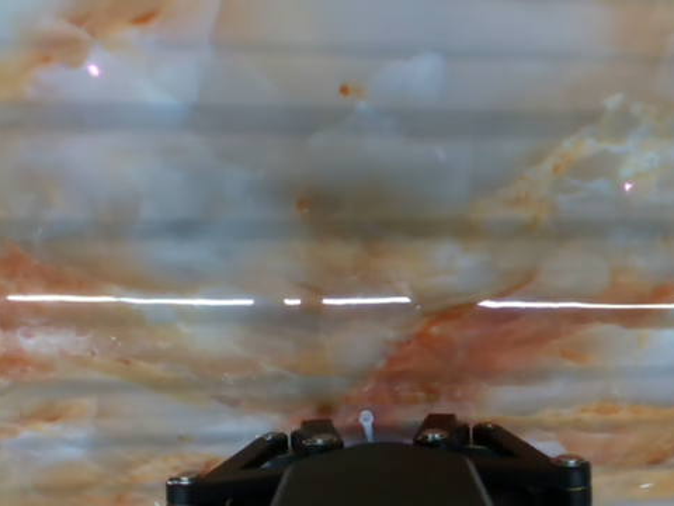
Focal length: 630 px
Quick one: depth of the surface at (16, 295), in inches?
8.8
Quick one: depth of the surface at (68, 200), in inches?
7.8
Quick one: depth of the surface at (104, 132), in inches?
7.2
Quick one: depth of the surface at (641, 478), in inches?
13.0
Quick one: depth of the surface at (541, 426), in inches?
11.5
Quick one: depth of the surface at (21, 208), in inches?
7.9
